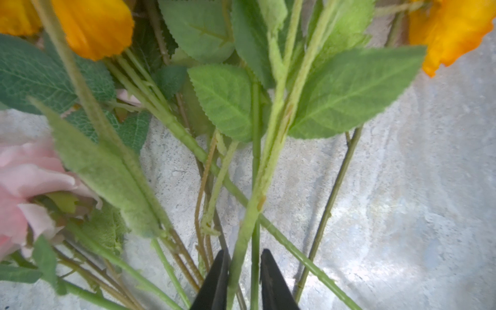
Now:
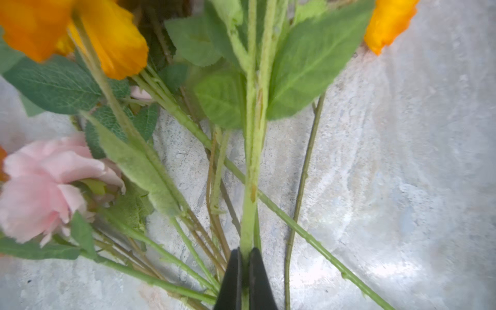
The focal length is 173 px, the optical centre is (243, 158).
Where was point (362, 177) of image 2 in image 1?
[382, 204]
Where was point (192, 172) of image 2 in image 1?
[191, 192]
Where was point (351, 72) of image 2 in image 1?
hidden
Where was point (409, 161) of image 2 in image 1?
[436, 188]
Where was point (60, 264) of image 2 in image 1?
[41, 290]
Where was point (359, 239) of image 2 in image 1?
[378, 273]
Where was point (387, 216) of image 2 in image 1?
[409, 248]
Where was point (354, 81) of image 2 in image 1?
hidden
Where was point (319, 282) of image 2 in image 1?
out of view
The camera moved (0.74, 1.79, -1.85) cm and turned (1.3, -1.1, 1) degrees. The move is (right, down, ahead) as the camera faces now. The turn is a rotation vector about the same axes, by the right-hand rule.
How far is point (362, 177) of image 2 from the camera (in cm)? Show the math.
Same point in image 1: (382, 204)
Lens distortion: small
Corrected for the turn = (382, 204) rotated by (-1.3, 1.1, -1) degrees = (389, 206)
Shift in y = 206 − 177 = 29 px
Pixels from centre = 206 − 158 = 48 px
Depth = (focal length × move down − pixels from centre × move ahead) / shift = (173 × 1.79 − 48 × (-1.85)) / 29 = (309.67 − (-88.8)) / 29 = 398.47 / 29 = 13.7 cm
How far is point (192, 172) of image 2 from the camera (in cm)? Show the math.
Same point in image 1: (191, 192)
Lens distortion: small
Corrected for the turn = (191, 192) rotated by (-1.3, 1.1, -1) degrees = (195, 197)
Shift in y = 197 − 172 = 25 px
Pixels from centre = 197 − 158 = 39 px
Depth = (focal length × move down − pixels from centre × move ahead) / shift = (173 × 1.79 − 39 × (-1.85)) / 25 = (309.67 − (-72.15)) / 25 = 381.82 / 25 = 15.3 cm
